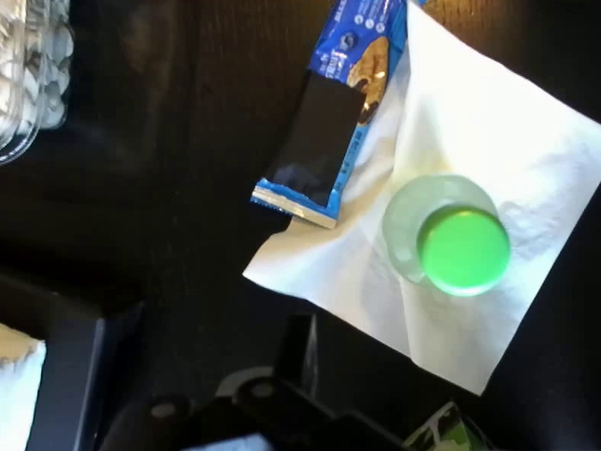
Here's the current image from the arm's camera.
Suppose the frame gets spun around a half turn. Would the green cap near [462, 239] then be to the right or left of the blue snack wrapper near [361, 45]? Left
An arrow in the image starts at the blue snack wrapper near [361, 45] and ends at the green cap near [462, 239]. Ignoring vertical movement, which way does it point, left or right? Right
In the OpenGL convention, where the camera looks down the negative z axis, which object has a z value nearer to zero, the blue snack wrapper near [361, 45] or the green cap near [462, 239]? The green cap
